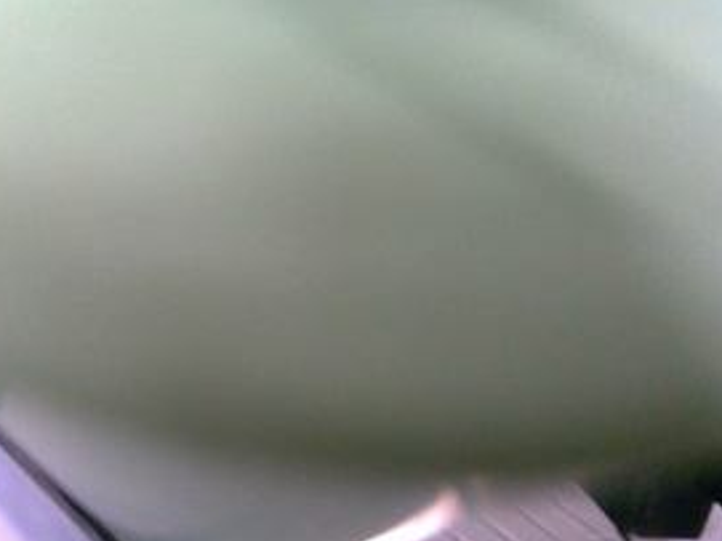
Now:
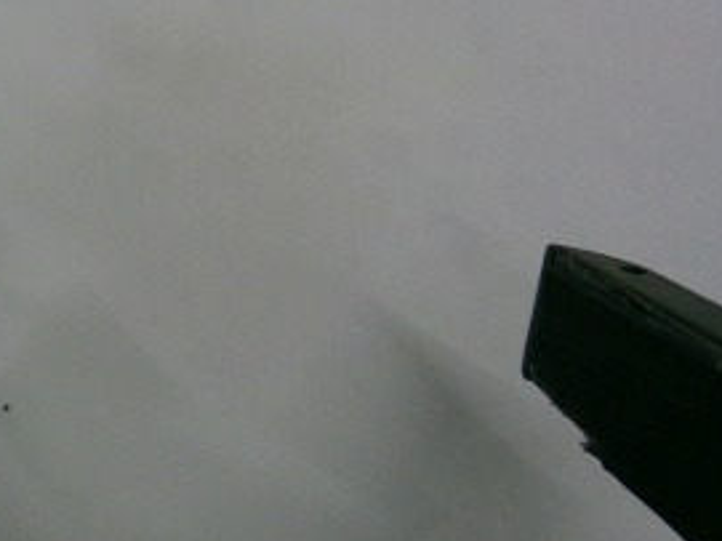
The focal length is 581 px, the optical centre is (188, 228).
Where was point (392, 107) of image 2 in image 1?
out of view
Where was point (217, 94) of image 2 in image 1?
out of view
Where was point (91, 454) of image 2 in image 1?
out of view
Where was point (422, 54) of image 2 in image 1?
out of view
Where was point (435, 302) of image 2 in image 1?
out of view
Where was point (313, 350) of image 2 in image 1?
out of view
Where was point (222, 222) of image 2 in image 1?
out of view
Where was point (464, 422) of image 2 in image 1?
out of view
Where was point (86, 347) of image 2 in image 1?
out of view
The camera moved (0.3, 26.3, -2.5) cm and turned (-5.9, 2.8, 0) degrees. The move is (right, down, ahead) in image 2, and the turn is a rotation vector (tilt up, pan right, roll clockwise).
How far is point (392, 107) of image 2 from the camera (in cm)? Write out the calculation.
In image 1: out of view, so can't triangulate
Depth by eye ≈ 13.7 cm
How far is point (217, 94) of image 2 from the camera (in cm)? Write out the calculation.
In image 1: out of view, so can't triangulate
Depth by eye ≈ 13.6 cm
